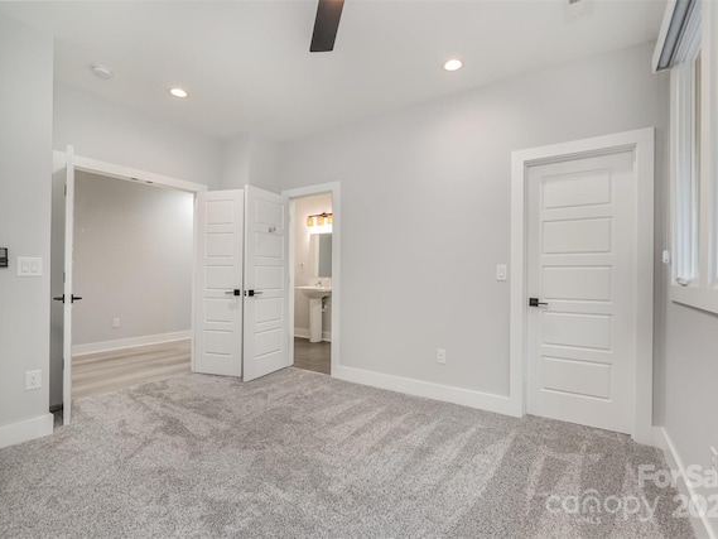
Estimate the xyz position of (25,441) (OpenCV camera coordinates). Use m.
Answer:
(-2.21, 1.14, 2.33)

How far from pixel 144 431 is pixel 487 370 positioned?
264 centimetres

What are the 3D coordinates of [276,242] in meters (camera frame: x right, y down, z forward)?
(-0.96, -0.31, 4.06)

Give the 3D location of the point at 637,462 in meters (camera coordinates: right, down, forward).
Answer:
(1.67, 1.15, 2.04)

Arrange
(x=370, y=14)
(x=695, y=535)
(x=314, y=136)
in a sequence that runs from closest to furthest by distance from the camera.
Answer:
(x=695, y=535), (x=370, y=14), (x=314, y=136)

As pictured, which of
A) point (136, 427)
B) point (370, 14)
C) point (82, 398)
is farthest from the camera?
point (82, 398)

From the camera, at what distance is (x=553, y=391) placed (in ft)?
8.80

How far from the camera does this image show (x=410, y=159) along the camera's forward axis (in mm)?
3271

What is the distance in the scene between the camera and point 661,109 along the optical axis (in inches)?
88.7

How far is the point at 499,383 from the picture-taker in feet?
9.25

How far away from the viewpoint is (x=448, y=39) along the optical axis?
2349mm

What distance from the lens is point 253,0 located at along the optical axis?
6.75 feet

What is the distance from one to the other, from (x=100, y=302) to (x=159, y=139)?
9.22ft

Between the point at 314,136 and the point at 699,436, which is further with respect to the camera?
the point at 314,136

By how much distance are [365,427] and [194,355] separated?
2367 millimetres

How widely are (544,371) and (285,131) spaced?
353 cm

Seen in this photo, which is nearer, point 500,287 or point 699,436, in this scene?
point 699,436

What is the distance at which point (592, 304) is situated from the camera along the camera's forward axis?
8.30 ft

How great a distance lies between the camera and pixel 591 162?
8.34 feet

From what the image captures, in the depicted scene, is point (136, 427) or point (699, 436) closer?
point (699, 436)

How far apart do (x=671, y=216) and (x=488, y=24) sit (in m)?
1.66

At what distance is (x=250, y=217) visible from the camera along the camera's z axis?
12.2ft

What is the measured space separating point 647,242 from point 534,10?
166cm
